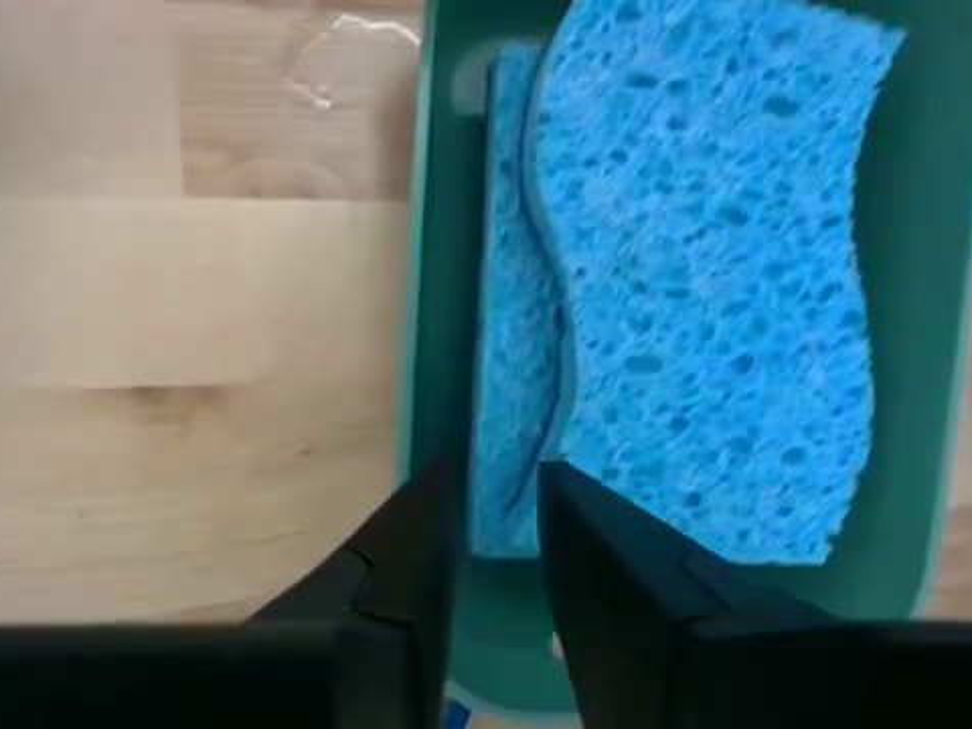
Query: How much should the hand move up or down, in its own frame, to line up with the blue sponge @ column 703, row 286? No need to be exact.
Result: 0.03 meters up
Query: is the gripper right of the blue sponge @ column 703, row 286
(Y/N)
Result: N
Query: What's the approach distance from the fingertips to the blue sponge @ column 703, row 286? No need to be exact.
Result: 0.02 meters
